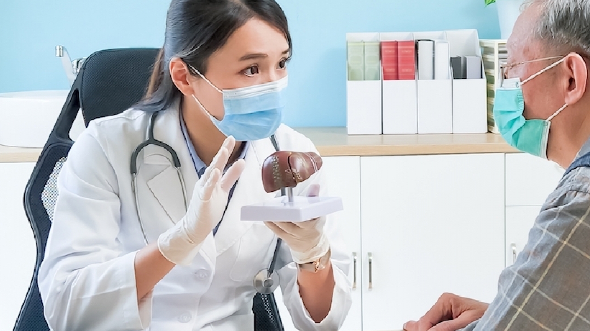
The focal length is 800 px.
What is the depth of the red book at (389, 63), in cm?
273.0
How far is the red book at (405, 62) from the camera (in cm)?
272.1
